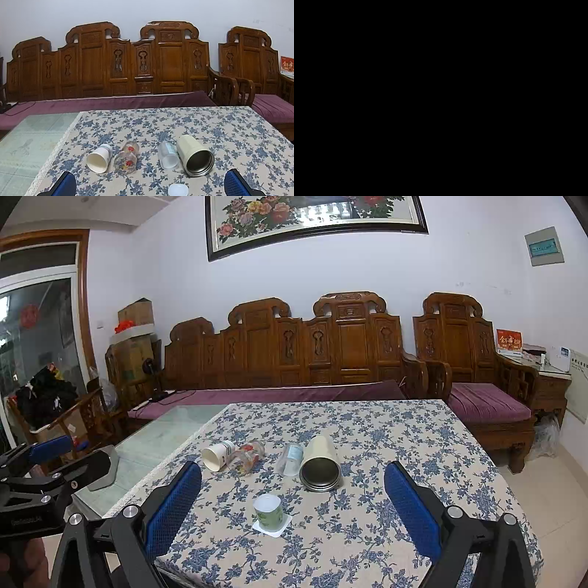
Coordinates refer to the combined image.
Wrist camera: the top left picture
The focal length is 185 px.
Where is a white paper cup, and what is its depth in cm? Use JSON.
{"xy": [99, 159], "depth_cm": 52.5}
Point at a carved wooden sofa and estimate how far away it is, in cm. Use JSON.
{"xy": [121, 72], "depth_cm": 157.5}
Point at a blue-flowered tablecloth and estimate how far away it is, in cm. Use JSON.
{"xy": [241, 144], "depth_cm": 65.2}
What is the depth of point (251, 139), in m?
0.676
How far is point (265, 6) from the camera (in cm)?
136.0
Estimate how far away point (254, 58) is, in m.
1.528
